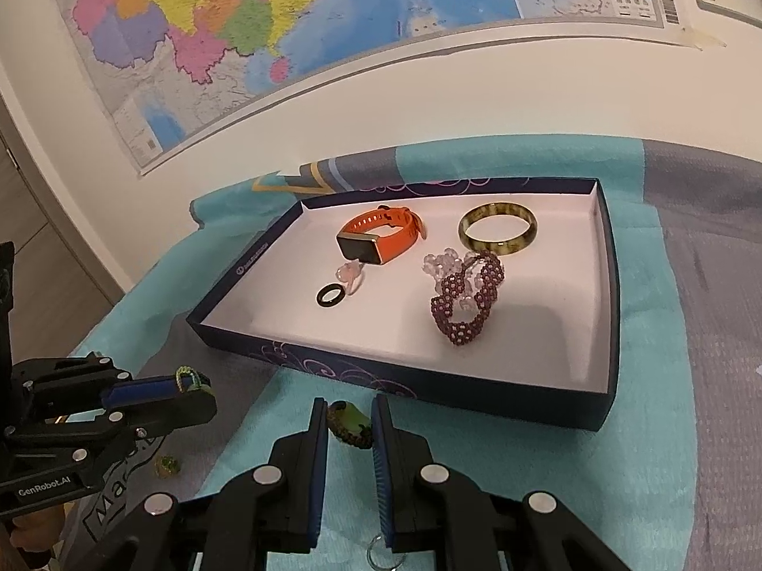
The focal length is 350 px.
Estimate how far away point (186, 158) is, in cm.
54.5
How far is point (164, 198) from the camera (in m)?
0.687
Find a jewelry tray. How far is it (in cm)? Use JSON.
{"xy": [544, 358], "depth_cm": 16.3}
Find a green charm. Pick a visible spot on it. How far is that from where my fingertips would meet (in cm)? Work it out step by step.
Where the fingertips would meet: at (350, 418), depth ~ 12.9 cm
Green charm: at (349, 425), depth ~ 12.0 cm
Forward = object depth - fingertip depth = 12.0 - 12.9 = -0.9 cm
Right of the fingertips ~ 0.0 cm
Down from the fingertips ~ 0.0 cm
Straight-line distance = sqrt(forward**2 + right**2 + down**2) = sqrt((-0.9)**2 + 0.0**2 + 0.0**2) = 0.9 cm
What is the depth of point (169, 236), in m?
0.807
